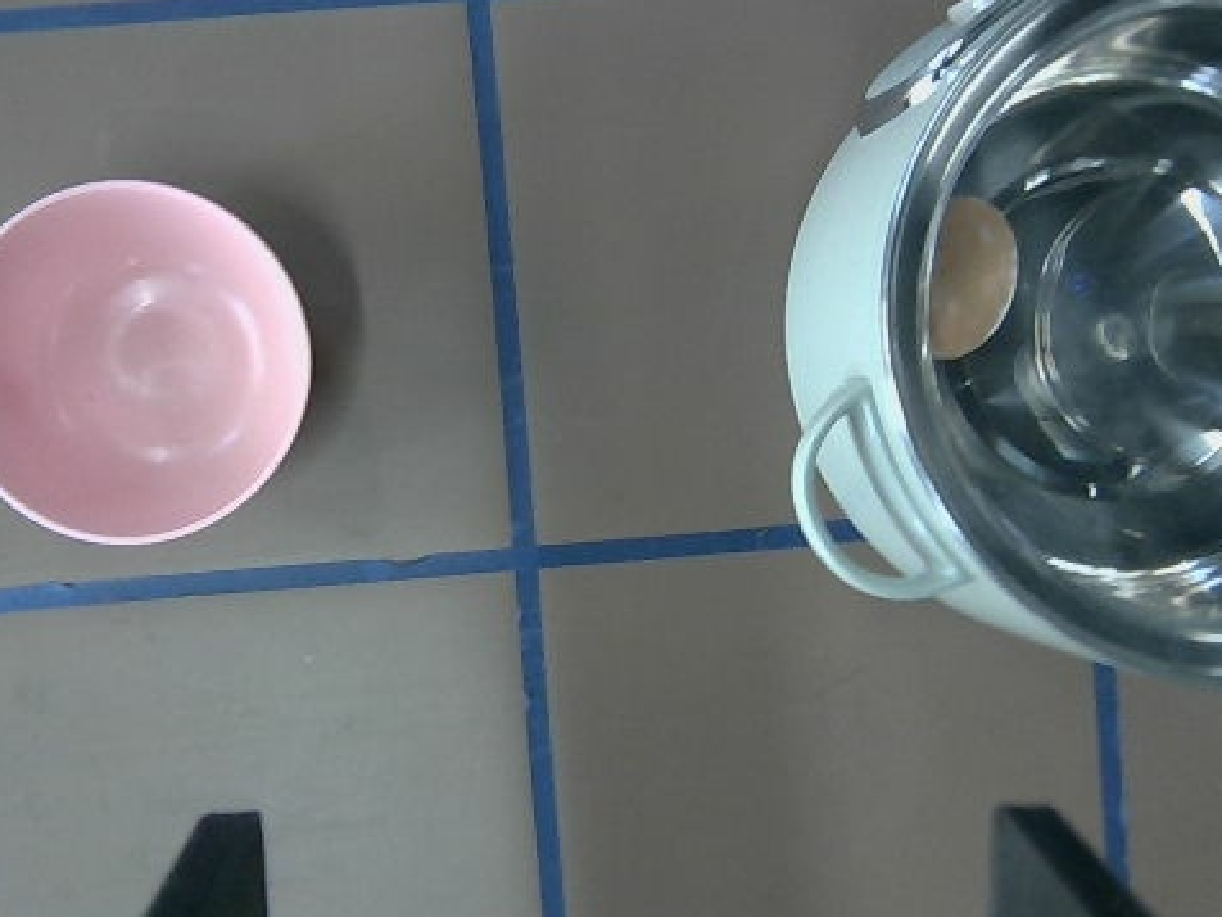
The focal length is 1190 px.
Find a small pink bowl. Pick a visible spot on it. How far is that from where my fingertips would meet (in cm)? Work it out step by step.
Where the fingertips would meet: pixel (619, 836), depth ≈ 16.0 cm
Small pink bowl: pixel (124, 360), depth ≈ 48.4 cm
Forward = object depth - fingertip depth = 48.4 - 16.0 = 32.4 cm
Right of the fingertips ≈ -17.8 cm
Down from the fingertips ≈ -7.6 cm
Straight-line distance = √(forward² + right² + down²) = √(32.4² + (-17.8)² + (-7.6)²) = 37.7 cm
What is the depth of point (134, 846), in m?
0.494
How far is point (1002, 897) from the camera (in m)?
0.143
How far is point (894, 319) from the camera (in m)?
0.373
